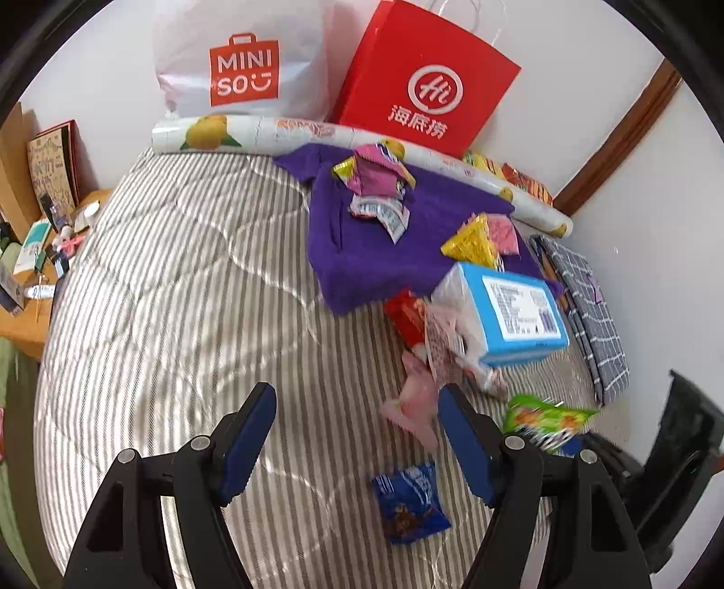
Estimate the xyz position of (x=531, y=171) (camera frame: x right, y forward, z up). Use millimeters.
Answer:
(461, 560, 380)

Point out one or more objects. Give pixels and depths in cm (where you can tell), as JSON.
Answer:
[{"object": "blue box", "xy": [511, 312], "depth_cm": 22.9}, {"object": "grey checked pouch", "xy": [588, 308]}, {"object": "white MINISO bag", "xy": [244, 68]}, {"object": "purple cloth", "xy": [371, 253]}, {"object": "blue snack packet", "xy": [409, 501], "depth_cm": 16.5}, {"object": "red paper bag", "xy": [425, 86], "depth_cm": 29.0}]

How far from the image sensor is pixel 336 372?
8.30 inches

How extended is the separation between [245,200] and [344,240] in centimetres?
12.1

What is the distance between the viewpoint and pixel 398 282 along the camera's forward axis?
0.802 ft

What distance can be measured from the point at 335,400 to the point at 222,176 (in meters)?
0.28

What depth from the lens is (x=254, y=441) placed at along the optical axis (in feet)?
0.28

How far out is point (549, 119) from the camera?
41.0 centimetres

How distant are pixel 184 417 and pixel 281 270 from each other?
0.488 ft

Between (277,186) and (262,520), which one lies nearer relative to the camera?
(262,520)

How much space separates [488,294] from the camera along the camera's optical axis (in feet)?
0.75

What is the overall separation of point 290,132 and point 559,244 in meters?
0.54

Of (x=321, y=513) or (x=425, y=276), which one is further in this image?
(x=425, y=276)

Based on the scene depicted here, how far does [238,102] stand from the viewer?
25.2 cm

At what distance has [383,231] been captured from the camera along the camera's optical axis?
30.4cm

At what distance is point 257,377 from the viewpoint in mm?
187

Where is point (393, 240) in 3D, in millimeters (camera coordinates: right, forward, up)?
(40, 297, 81)
